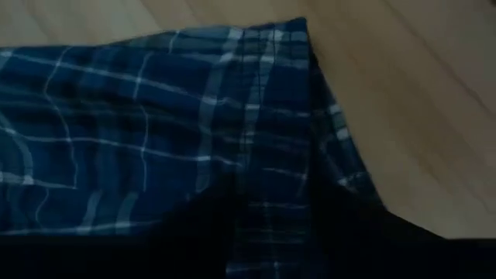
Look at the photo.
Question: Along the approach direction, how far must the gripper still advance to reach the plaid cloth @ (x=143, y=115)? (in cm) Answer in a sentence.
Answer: The axial distance from the jaws to the plaid cloth @ (x=143, y=115) is 3.0 cm.

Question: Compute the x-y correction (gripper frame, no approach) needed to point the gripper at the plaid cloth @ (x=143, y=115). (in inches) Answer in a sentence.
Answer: The sideways and vertical offset from the gripper's axis to the plaid cloth @ (x=143, y=115) is 2.6 in left and 0.9 in up.

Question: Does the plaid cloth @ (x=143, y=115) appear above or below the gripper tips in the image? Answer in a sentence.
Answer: The plaid cloth @ (x=143, y=115) appears above the gripper tips in the image.

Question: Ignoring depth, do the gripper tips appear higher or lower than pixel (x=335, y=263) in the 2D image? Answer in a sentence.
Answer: In the 2D image, the gripper tips appear higher than pixel (x=335, y=263).

